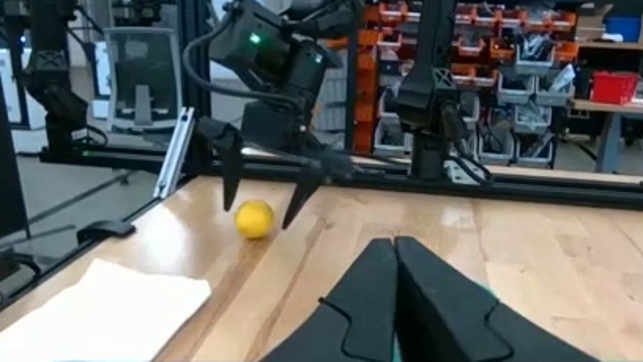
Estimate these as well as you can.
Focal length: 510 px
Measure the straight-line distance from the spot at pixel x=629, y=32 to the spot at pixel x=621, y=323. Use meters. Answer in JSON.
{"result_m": 3.72}
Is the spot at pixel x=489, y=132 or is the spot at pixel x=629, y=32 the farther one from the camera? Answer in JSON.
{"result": "spot at pixel x=629, y=32"}
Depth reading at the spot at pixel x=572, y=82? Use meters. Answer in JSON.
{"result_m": 2.13}
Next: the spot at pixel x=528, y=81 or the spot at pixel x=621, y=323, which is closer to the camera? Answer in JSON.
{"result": "spot at pixel x=621, y=323"}
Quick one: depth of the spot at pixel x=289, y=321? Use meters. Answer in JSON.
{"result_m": 0.44}
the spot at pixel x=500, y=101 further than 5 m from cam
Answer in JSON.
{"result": false}
